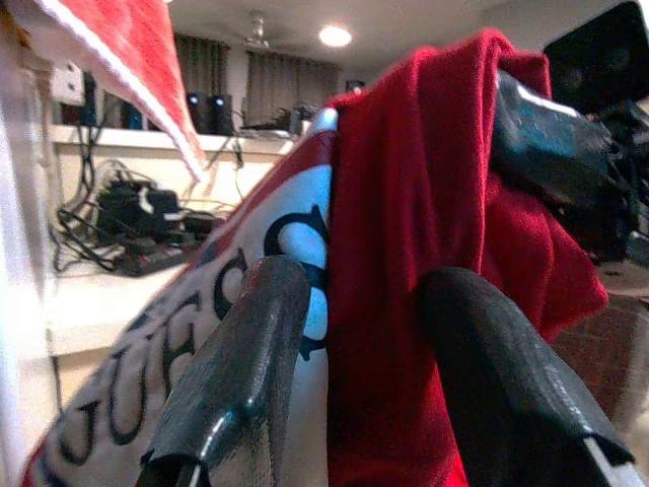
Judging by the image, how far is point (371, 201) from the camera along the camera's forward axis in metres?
0.107

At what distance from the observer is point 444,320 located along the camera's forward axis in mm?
84

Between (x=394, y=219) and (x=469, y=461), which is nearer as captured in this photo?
(x=469, y=461)

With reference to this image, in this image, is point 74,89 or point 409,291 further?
point 74,89

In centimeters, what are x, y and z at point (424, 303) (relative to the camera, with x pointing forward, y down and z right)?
(9.6, 1.4, 2.2)

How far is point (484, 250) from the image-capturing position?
0.363ft

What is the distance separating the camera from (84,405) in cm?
16.6

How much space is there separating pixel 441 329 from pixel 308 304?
1.22 inches

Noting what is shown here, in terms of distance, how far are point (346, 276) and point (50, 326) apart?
483mm

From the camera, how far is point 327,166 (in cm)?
11.7

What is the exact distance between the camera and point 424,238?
0.333 feet

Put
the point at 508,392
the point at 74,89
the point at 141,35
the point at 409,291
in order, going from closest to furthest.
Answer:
the point at 508,392 < the point at 409,291 < the point at 141,35 < the point at 74,89

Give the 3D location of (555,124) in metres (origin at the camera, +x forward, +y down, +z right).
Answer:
(0.116, -0.034, 0.064)

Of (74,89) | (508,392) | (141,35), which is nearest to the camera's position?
(508,392)

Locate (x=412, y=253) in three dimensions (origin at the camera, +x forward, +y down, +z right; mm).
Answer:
(102, 2, 21)

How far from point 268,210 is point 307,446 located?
65mm

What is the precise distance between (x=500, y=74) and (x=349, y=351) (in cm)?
8.4

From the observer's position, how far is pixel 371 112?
111 mm

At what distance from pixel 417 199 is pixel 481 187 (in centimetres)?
1.5

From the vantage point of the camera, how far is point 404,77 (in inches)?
4.08

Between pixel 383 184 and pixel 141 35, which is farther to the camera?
pixel 141 35

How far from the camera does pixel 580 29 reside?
0.574 feet

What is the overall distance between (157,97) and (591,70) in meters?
0.316
